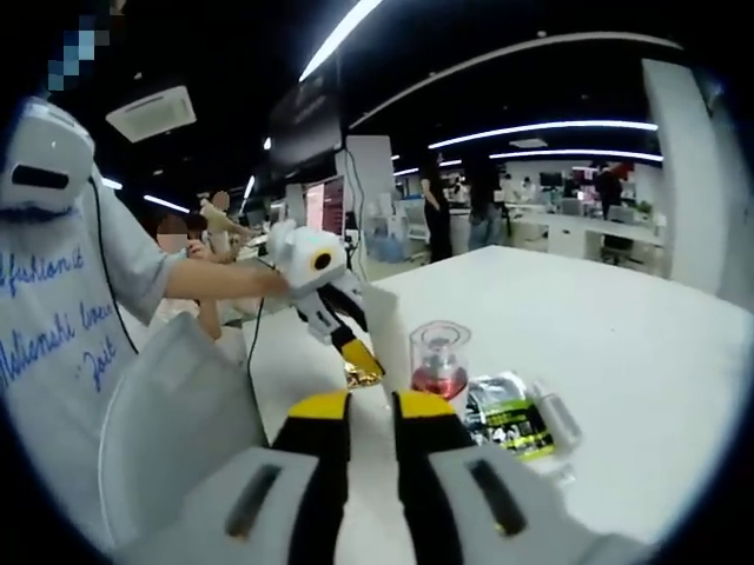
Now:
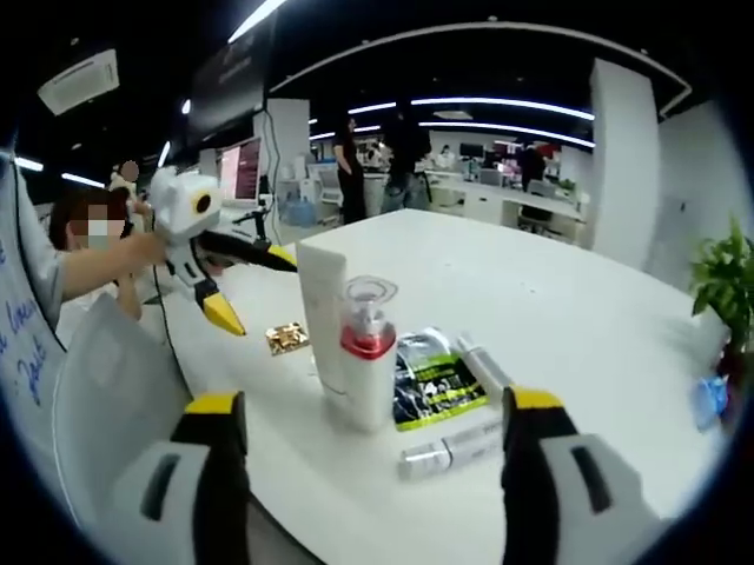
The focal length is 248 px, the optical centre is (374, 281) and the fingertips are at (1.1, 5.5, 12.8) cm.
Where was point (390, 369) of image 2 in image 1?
[460, 412]
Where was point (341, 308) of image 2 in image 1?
[414, 352]
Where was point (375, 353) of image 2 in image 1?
[445, 397]
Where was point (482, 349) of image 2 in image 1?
[556, 395]
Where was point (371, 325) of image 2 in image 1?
[443, 369]
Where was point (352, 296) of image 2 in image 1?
[426, 341]
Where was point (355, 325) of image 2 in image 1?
[427, 369]
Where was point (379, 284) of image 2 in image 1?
[454, 329]
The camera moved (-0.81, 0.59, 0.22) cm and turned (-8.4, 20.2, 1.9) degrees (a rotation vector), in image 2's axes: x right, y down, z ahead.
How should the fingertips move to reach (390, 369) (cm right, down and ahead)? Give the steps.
In image 1: (460, 412)
Lens distortion: too large to triangulate
Estimated depth ≈ 19.7 cm
Right of the camera ≈ 1.3 cm
Down from the camera ≈ 7.3 cm
From the fingertips = (right, down, depth) − fingertips = (1.3, 7.3, 19.7) − (1.1, 5.5, 12.8) = (0.2, 1.8, 6.9) cm
Between the fingers? no
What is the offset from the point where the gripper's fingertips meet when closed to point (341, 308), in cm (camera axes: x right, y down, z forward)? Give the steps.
In image 1: (414, 352)
Lens distortion: too large to triangulate
Estimated depth ≈ 18.8 cm
Right of the camera = (x − centre x) × depth ÷ focal length = (341 − 374) × 18.8 ÷ 248 = -2.5 cm
Down from the camera = (y − centre y) × depth ÷ focal length = (308 − 281) × 18.8 ÷ 248 = 2.0 cm
From the fingertips = (right, down, depth) − fingertips = (-2.5, 2.0, 18.8) − (1.1, 5.5, 12.8) = (-3.6, -3.5, 6.0) cm
Between the fingers? no
